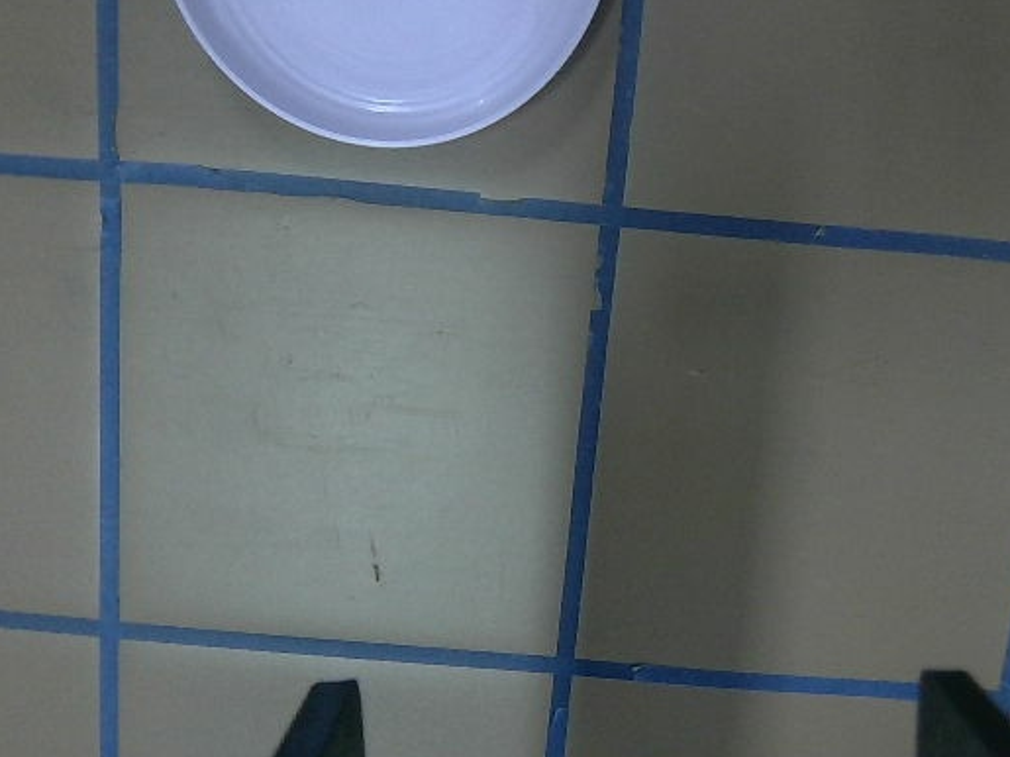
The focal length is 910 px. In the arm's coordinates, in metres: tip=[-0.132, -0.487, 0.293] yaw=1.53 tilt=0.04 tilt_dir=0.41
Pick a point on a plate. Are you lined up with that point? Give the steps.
Plate: at (391, 22)
Where the gripper would land: (582, 394)
Gap right in the picture: about -0.084 m
Gap up in the picture: about 0.180 m
Picture right, in the arm's axes = (cos(yaw), sin(yaw)) = (cos(1.53), sin(1.53)) = (0.041, 0.999)
Picture up, in the arm's axes = (-sin(yaw), cos(yaw)) = (-0.999, 0.041)
Move = gap right * picture right + gap up * picture up = -0.084 * (0.041, 0.999) + 0.180 * (-0.999, 0.041) = (-0.183, -0.077) m
New position = tip + move = (-0.132, -0.487) + (-0.183, -0.077) = (-0.315, -0.564) m
Length of the move = sqrt((-0.183)^2 + (-0.077)^2) = 0.199 m
Lined up (within 0.02 m)? 0.199 >= 0.02, so no
